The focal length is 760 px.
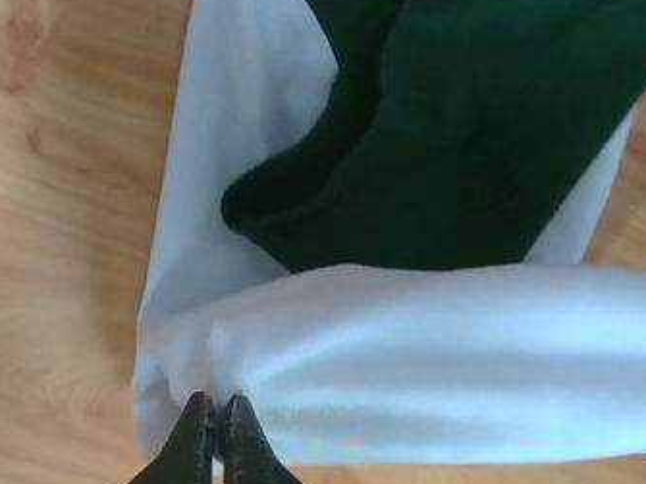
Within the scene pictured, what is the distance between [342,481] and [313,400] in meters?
0.247

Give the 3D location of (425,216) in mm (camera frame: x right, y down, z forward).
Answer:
(38, -9, 301)

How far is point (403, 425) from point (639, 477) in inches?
15.07

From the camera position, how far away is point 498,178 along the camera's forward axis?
0.312m

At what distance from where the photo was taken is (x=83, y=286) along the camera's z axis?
0.280m

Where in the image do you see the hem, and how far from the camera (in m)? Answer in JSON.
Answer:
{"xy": [519, 369], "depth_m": 0.165}

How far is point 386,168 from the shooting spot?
290 millimetres

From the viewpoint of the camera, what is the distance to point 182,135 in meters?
0.271

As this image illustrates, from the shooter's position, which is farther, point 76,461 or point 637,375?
point 76,461

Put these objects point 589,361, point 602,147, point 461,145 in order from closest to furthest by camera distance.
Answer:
point 589,361 < point 461,145 < point 602,147

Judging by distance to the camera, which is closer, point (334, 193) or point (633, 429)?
point (633, 429)

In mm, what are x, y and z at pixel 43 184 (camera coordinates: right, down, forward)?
(-99, -21, 260)

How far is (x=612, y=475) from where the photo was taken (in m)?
0.467

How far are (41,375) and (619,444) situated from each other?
0.683 ft

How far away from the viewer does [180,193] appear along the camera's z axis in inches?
10.84

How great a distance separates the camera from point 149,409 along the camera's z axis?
309 mm

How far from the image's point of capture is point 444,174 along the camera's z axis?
0.302m

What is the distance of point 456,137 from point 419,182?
0.021 m
